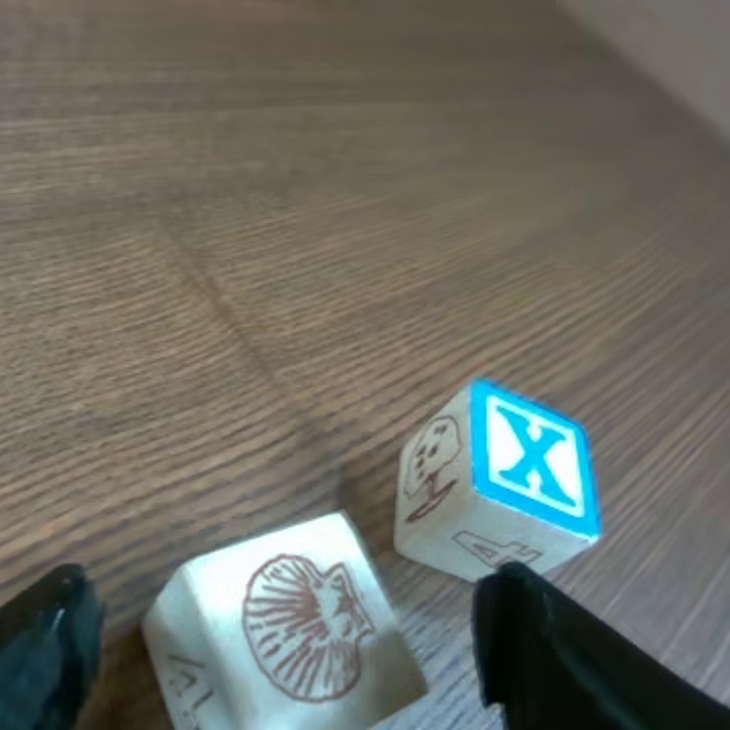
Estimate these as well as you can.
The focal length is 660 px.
Suppose the robot spins its wrist half a turn around the camera's viewing axis. Would the red-brown shell drawing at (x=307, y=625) then appear right or left of the blue-marked cube at (x=495, y=497)? -> Right
Measuring how far the red-brown shell drawing is from the blue-marked cube at (x=495, y=497), with the tape's end hooked on the red-brown shell drawing, which way does the tape run across the photo: right or left? -> Right
